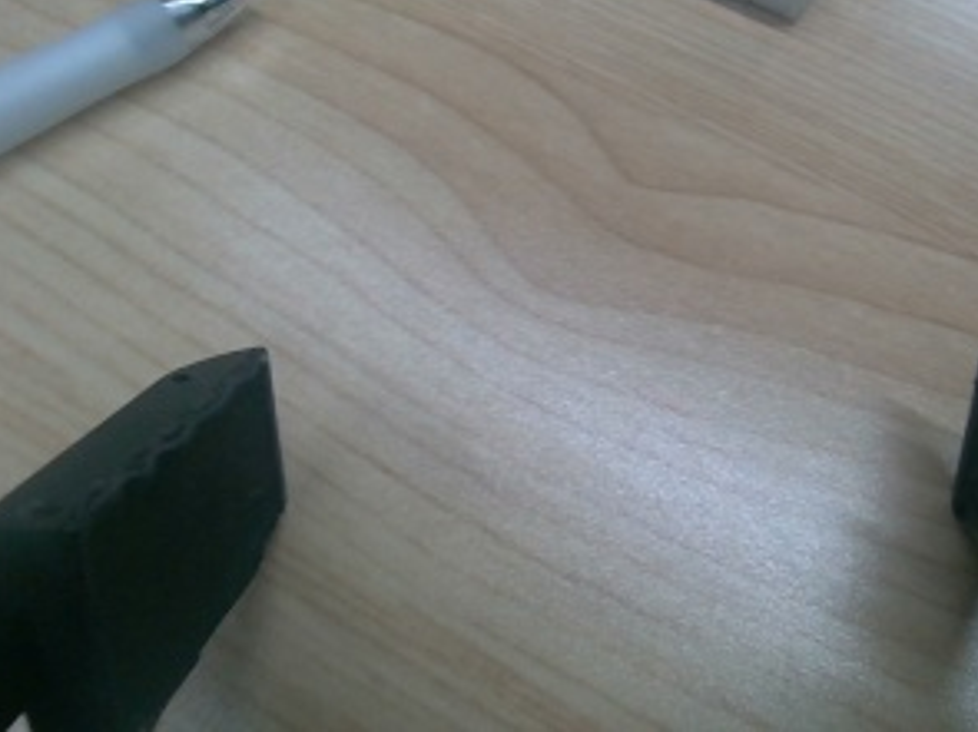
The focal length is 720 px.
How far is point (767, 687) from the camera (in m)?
0.089
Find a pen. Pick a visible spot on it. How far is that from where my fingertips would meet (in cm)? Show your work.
Where the fingertips would meet: at (609, 375), depth ≈ 11.2 cm
Pen: at (14, 101), depth ≈ 11.7 cm
Ahead = object depth - fingertip depth = 11.7 - 11.2 = 0.5 cm
Right of the fingertips ≈ -9.7 cm
Down from the fingertips ≈ -4.5 cm
Straight-line distance = √(ahead² + right² + down²) = √(0.5² + (-9.7)² + (-4.5)²) = 10.7 cm
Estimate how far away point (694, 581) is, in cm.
9.4
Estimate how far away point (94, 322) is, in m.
0.110
